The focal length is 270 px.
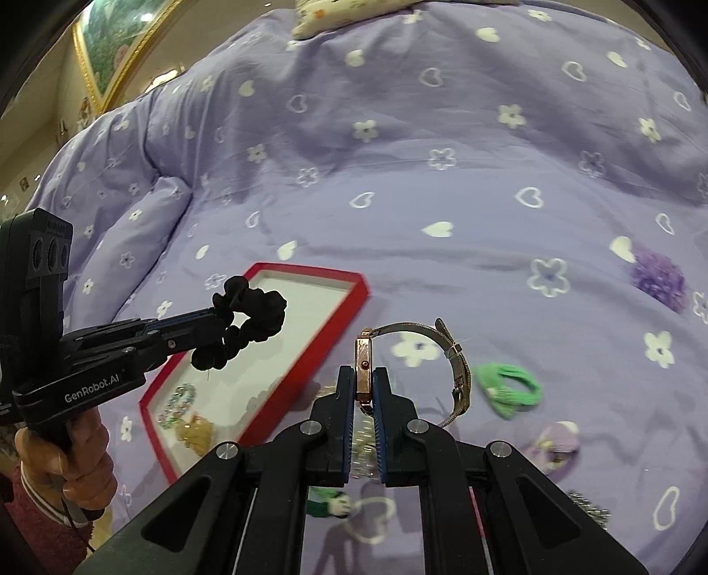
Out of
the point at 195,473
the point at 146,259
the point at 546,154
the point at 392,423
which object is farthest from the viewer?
the point at 146,259

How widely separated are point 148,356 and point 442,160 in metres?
0.432

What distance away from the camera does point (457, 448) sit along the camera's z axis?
0.070 meters

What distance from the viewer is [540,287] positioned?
218mm

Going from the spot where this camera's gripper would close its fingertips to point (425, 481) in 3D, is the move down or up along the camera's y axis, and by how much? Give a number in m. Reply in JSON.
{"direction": "down", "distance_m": 0.017}

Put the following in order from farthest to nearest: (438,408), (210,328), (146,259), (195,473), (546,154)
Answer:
(146,259)
(546,154)
(438,408)
(210,328)
(195,473)

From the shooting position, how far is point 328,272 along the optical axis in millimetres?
311

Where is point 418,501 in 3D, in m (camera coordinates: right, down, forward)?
(0.040, 0.135, 0.146)

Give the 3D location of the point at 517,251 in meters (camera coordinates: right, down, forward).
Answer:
(0.166, -0.056, 0.250)

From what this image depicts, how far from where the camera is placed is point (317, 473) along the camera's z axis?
0.067 metres

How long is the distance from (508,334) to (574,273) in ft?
0.329

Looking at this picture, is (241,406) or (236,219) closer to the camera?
(241,406)

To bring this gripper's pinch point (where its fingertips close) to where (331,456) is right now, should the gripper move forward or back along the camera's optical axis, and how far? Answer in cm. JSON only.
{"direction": "back", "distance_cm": 5.7}

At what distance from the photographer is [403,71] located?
1.083 ft

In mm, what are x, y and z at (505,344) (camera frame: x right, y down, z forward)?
(121, 34, 201)

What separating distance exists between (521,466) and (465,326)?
17.7 centimetres

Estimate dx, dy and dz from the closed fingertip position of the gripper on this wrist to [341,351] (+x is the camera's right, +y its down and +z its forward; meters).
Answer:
(-0.018, 0.009, 0.127)

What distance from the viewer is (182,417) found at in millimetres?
258

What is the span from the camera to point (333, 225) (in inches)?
15.61

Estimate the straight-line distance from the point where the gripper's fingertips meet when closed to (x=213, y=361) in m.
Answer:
0.106

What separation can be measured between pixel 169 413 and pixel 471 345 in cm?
35.9

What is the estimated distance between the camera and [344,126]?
1.327 ft

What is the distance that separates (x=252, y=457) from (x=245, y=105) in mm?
610

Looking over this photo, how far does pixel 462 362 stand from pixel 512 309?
0.122 metres

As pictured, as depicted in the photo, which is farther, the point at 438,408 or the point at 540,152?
the point at 540,152

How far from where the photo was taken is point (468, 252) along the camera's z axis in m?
0.273

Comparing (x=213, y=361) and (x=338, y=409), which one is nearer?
(x=338, y=409)
